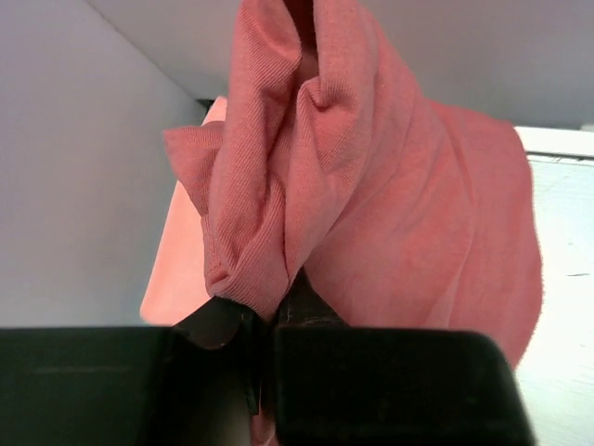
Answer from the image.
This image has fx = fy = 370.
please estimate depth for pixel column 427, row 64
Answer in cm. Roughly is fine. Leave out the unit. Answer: 26
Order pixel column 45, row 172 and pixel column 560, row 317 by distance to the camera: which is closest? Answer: pixel column 560, row 317
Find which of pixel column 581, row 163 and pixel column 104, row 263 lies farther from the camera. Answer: pixel column 104, row 263
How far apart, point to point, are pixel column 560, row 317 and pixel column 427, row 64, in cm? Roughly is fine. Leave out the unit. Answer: 20
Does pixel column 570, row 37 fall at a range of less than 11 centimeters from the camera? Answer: no
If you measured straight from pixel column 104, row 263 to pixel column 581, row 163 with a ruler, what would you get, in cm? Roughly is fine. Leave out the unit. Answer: 41
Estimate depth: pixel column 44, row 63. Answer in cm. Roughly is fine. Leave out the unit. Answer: 27
